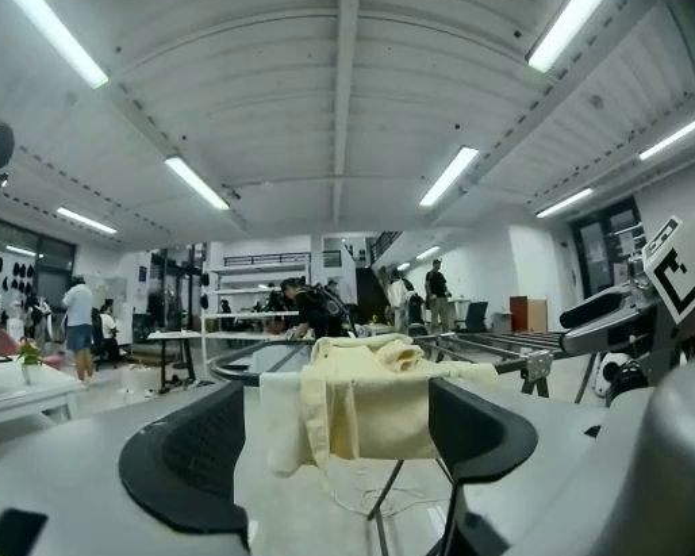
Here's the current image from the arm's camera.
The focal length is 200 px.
Find the depth of the spot at column 494, row 200.
=> It's about 3.26 m away.
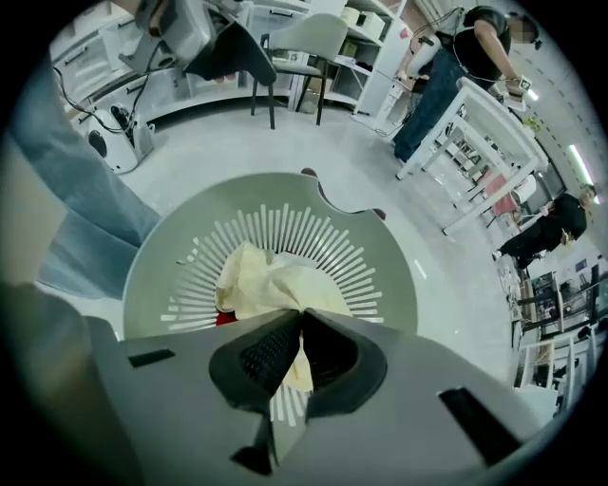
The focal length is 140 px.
Find the depth of the spot at column 430, row 237.
=> It's about 0.67 m away.
